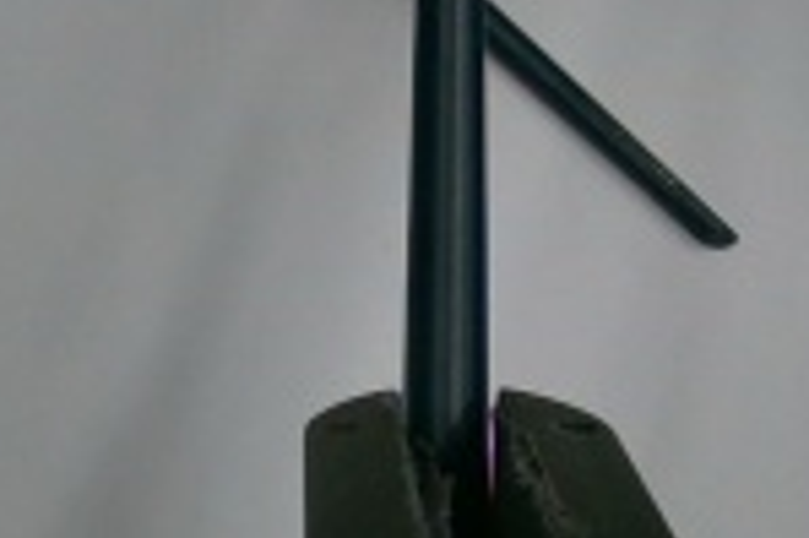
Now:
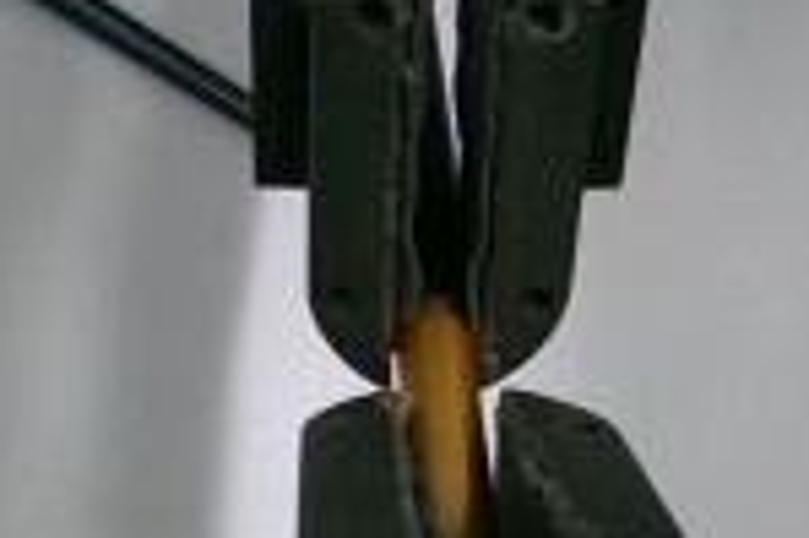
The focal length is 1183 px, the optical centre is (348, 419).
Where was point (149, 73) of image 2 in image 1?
[528, 95]
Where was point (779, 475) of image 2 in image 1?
out of view
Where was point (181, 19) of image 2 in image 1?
[567, 54]
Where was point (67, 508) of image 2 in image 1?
hidden
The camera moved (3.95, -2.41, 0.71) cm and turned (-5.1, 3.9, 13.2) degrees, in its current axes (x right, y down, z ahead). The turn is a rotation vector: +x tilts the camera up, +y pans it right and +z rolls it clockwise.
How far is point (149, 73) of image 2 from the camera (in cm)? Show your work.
Match in image 1: (528, 95)
Lens distortion: small
Corrected for the turn = (528, 95) rotated by (5.1, -3.9, -13.2) degrees = (359, -43)
Shift in x = 359 - 149 = 210 px
Pixels from centre = 359 - 348 = 11 px
Depth = (focal length * move right - pixels from centre * move ahead) / shift = (1183 * 3.95 - 11 * 0.71) / 210 = (4672.85 - 7.81) / 210 = 4665.04 / 210 = 22.2 cm
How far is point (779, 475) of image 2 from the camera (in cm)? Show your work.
Match in image 1: out of view, so can't triangulate
Depth ≈ 21.1 cm
